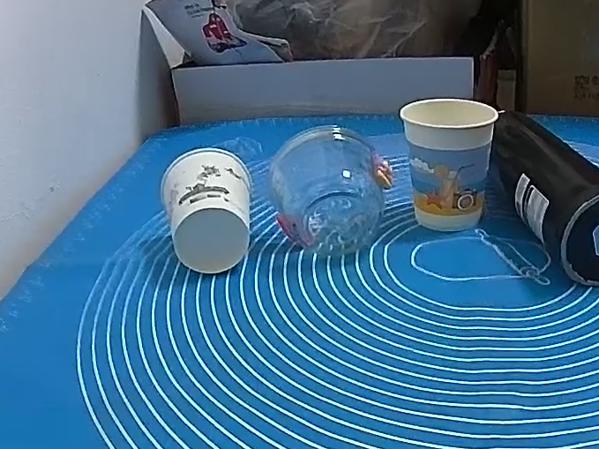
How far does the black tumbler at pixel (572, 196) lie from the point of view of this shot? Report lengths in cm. Depth: 38.3 cm.
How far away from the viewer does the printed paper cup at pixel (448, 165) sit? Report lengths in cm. Roughly 44.3 cm.
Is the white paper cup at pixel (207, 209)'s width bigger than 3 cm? Yes
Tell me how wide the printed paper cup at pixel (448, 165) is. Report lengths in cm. Around 5.6 cm across.
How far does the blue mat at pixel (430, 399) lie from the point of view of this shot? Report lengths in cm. Somewhere near 32.6 cm.
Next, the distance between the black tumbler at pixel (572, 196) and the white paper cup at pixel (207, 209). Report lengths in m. Roughly 0.228 m.
